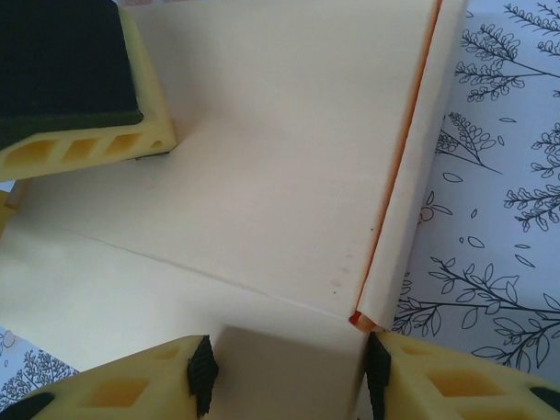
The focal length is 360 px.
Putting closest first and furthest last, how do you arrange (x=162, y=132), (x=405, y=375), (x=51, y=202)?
1. (x=405, y=375)
2. (x=162, y=132)
3. (x=51, y=202)

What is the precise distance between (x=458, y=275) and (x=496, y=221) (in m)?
0.021

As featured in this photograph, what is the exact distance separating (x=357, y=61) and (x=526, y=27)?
75mm

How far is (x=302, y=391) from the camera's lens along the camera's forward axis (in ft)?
0.287

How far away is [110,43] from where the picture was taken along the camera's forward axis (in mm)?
90

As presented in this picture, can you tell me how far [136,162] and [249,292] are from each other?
0.068 metres

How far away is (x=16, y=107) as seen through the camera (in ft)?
0.219

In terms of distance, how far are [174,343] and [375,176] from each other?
64 mm

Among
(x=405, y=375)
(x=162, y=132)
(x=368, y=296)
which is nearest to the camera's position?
(x=405, y=375)

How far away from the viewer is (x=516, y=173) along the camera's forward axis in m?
0.115

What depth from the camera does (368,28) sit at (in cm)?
10.8

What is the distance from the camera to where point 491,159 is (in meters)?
0.119

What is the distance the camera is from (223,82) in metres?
0.125

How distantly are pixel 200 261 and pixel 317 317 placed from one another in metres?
0.040

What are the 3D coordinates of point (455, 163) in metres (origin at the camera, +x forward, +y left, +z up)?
(0.123, -0.061, 0.016)

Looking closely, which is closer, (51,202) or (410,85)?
(410,85)

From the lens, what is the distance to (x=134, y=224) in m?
0.124

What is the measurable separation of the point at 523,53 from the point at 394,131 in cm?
7.4

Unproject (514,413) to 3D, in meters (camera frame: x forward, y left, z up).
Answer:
(0.056, -0.038, -0.033)

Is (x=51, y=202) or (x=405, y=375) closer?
(x=405, y=375)

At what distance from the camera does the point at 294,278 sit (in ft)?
0.311

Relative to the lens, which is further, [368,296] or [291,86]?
[291,86]

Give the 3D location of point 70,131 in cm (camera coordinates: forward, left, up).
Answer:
(7.9, 4.6, 1.7)
